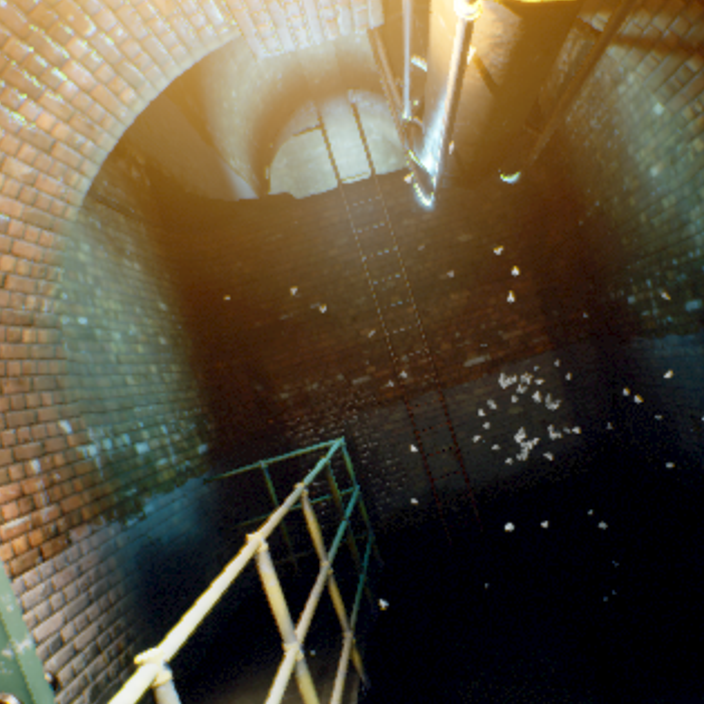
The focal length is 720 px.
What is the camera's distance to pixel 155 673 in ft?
5.74

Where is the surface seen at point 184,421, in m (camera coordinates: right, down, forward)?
(-1.57, 0.72, 7.17)

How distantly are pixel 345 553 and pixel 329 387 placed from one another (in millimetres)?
2103

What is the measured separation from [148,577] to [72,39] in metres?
3.43

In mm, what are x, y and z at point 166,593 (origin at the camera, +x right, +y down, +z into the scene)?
(-1361, 1838, 5435)

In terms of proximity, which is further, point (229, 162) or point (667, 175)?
point (229, 162)

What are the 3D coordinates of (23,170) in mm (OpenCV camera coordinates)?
(-1597, -866, 3974)

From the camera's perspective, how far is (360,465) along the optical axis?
9.05 meters

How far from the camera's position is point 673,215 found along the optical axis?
5511 mm

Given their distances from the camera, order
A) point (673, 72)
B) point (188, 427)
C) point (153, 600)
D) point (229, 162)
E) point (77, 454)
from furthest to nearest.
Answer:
point (229, 162), point (188, 427), point (153, 600), point (77, 454), point (673, 72)

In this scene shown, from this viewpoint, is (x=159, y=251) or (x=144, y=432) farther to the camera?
(x=159, y=251)

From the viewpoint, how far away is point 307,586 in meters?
6.69

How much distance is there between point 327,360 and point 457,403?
1.71 metres

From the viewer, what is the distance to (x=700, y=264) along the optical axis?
5236mm

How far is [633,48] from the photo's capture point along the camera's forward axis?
164 inches

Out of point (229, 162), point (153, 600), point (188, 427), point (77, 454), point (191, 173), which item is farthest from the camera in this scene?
point (229, 162)

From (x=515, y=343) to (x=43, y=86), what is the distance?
6.33 metres

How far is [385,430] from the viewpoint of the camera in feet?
29.6

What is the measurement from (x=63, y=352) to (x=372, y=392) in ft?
15.6

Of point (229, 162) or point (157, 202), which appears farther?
point (229, 162)

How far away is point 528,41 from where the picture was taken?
7.29ft

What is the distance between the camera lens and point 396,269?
905 cm

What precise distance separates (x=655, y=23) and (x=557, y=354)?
5.39m
